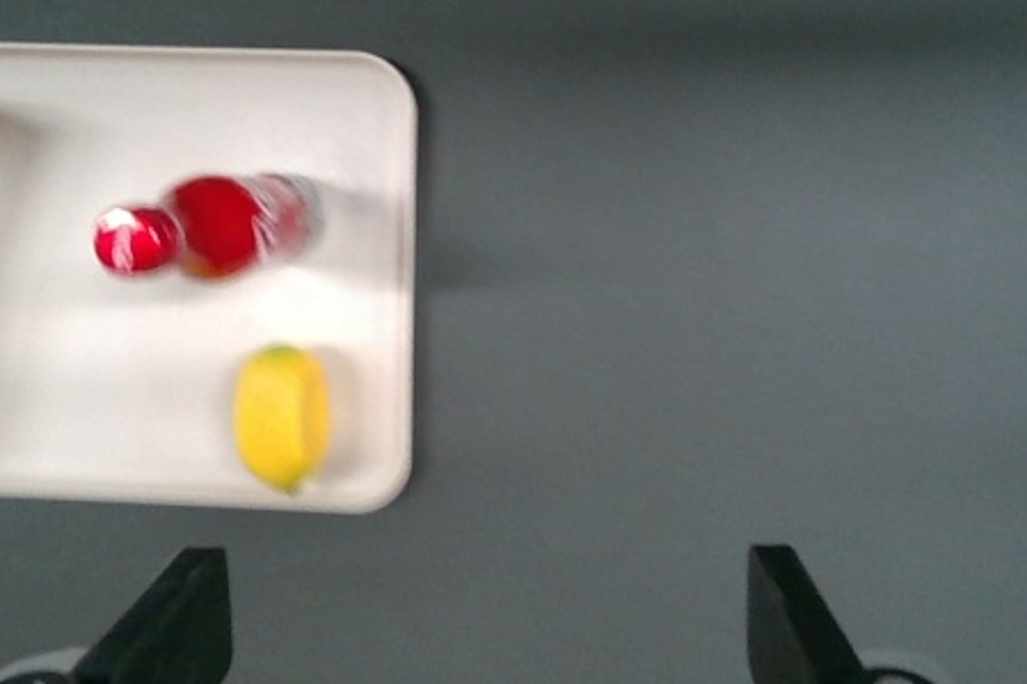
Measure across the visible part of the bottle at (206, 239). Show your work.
True size: about 4.6 cm
Opposite edges: (204, 177), (208, 277)
Size in the image = sqrt((208 - 204)^2 + (277 - 177)^2) = 100 px
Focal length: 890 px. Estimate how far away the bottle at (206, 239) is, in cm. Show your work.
Distance = focal length * true size / size in the image = 890 * 4.6 / 100 = 40.9 cm
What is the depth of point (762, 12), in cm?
51.1
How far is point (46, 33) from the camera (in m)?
0.52
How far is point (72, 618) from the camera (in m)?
0.54
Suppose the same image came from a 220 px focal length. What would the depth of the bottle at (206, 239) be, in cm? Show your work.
Distance = focal length * true size / size in the image = 220 * 4.6 / 100 = 10.1 cm
